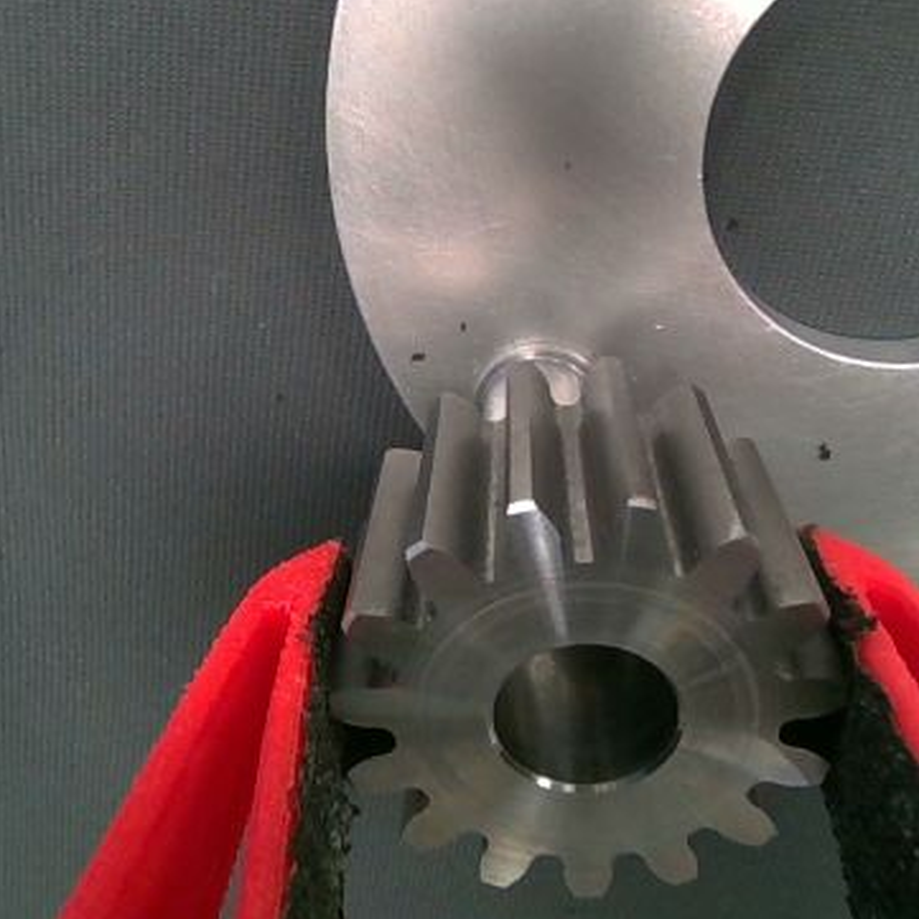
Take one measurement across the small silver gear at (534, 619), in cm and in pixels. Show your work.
Real size ≈ 4.0 cm
Edges: (349, 596), (836, 657)
Apparent size = √((836 − 349)² + (657 − 596)²) = 491 px
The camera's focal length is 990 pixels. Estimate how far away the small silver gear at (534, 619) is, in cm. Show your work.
Distance from the camera = focal length × real size ÷ apparent size = 990 × 4.0 ÷ 491 = 8.1 cm
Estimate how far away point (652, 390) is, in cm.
12.1
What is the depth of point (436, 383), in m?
0.122
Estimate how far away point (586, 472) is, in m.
0.084
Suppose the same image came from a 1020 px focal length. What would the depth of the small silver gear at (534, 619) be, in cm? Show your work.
Distance from the camera = focal length × real size ÷ apparent size = 1020 × 4.0 ÷ 491 = 8.3 cm
